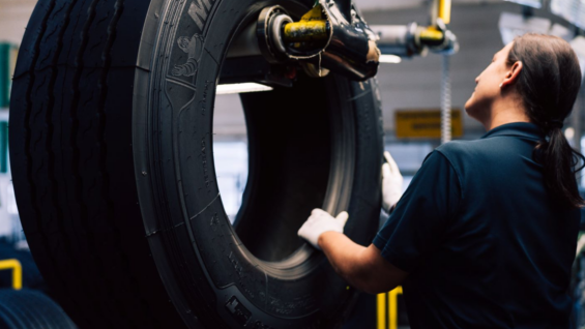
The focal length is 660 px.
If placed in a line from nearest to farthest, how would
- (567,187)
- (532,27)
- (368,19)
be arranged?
(567,187) < (532,27) < (368,19)

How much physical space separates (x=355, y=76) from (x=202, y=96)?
1.87ft

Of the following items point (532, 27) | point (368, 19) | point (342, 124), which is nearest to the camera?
point (342, 124)

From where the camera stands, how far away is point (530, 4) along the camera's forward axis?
4.78 metres

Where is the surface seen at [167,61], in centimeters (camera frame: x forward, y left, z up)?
(126, 24, 20)

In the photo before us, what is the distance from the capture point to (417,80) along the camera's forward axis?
1011 cm

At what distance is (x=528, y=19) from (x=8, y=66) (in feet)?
26.5

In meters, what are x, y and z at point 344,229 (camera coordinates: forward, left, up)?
(2.01, -0.15, -0.19)

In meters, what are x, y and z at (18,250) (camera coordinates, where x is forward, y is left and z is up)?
(6.02, 2.51, -0.79)

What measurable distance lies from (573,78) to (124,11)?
102cm

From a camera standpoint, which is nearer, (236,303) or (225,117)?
(236,303)

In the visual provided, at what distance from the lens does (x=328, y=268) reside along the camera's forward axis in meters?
1.89

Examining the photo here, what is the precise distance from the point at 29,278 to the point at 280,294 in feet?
15.3

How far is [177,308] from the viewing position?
1325mm

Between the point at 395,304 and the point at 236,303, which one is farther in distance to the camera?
the point at 395,304

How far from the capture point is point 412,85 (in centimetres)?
1012

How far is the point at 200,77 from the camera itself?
1359 millimetres

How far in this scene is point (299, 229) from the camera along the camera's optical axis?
6.84ft

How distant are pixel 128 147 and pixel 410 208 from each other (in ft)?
2.02

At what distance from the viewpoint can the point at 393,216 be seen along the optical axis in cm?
148

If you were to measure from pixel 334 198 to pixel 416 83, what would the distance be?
836 cm

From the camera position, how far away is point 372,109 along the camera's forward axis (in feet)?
6.99

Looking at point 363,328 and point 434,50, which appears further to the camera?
point 363,328
